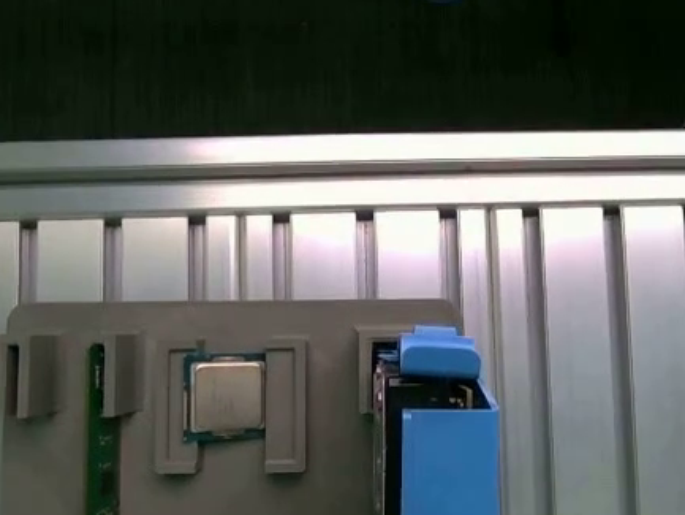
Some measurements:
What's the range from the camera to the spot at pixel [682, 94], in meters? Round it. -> 1.12 m.
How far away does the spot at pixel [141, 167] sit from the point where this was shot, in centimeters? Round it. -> 30 cm.
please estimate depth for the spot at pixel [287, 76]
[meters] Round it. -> 1.13 m.
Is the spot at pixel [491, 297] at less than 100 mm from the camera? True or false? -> False.
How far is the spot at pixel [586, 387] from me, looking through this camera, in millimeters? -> 284 mm.
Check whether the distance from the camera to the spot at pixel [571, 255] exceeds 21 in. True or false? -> False.
